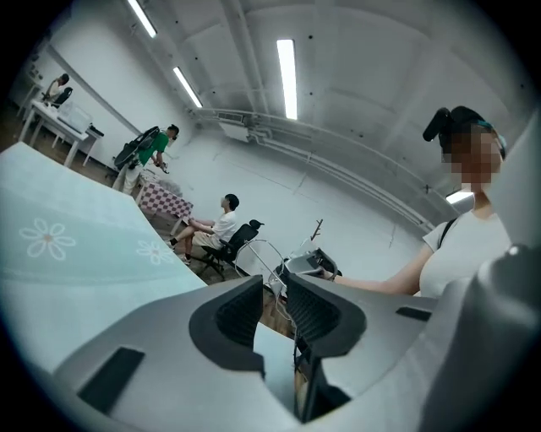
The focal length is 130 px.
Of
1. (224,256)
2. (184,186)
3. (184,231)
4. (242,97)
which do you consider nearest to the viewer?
(184,231)

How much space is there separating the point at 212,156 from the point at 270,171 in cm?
185.3

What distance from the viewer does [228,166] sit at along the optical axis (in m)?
3.197

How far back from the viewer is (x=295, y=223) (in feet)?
8.602

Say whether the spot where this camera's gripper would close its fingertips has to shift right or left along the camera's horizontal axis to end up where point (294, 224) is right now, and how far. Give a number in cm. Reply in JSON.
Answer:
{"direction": "right", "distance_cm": 43.6}

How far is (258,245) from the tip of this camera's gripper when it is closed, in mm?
2545

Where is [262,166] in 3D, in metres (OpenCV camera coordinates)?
(-0.267, -1.160, 3.076)

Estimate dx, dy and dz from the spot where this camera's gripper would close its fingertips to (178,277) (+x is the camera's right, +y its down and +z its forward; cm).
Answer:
(-33.1, 16.7, 24.2)

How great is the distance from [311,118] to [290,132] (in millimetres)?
576

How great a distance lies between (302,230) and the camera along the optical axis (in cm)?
256.6

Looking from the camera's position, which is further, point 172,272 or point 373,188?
point 373,188

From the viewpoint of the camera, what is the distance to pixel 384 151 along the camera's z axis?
2114 mm

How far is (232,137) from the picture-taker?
3.348m

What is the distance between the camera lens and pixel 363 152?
7.586 feet

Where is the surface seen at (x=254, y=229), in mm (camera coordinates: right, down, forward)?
(-331, 280, 2184)

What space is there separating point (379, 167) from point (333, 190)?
4.045 ft

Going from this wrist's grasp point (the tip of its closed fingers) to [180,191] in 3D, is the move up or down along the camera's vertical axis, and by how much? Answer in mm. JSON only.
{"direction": "up", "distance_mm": 424}

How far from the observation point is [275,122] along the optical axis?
2.752 meters

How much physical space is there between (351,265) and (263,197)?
2379 mm

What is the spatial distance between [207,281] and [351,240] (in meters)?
2.680

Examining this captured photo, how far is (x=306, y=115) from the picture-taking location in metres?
2.398

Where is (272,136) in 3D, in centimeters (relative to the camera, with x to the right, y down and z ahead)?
(-1.4, -191.6, 290.5)

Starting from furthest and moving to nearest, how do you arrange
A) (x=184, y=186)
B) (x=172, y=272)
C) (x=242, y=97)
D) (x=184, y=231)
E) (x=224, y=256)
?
(x=242, y=97)
(x=184, y=186)
(x=224, y=256)
(x=184, y=231)
(x=172, y=272)

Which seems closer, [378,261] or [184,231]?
[184,231]

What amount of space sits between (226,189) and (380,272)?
403.7cm

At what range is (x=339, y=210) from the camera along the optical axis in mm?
2583

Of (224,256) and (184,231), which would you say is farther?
(224,256)
